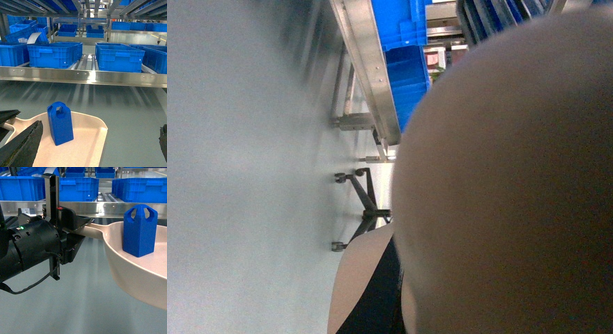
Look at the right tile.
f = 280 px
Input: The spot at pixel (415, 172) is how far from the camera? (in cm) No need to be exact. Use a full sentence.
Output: The spot at pixel (415, 172) appears at a camera distance of 6 cm.
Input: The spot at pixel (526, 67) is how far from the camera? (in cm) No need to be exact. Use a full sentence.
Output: The spot at pixel (526, 67) appears at a camera distance of 6 cm.
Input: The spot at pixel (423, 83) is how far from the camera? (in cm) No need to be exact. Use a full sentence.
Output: The spot at pixel (423, 83) appears at a camera distance of 99 cm.
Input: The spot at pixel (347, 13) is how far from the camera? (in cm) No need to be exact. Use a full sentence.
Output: The spot at pixel (347, 13) appears at a camera distance of 70 cm.
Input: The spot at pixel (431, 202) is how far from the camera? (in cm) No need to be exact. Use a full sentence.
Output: The spot at pixel (431, 202) appears at a camera distance of 6 cm.
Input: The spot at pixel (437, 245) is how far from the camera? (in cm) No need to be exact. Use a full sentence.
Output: The spot at pixel (437, 245) appears at a camera distance of 6 cm.
